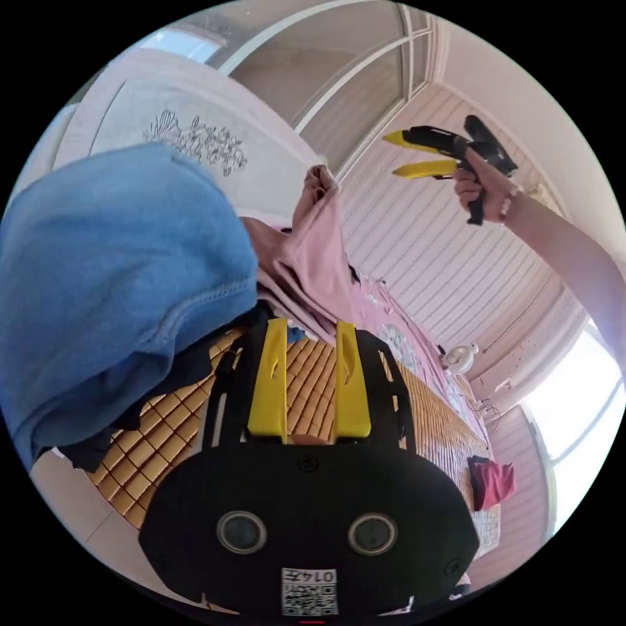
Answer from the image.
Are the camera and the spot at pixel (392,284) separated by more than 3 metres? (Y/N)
N.
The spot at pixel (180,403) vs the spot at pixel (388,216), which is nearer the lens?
spot at pixel (180,403)
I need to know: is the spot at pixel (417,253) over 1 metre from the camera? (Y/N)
Y.
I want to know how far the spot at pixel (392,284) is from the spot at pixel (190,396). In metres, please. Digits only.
2.20
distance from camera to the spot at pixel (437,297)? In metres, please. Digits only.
1.89
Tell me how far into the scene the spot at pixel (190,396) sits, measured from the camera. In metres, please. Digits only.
0.25
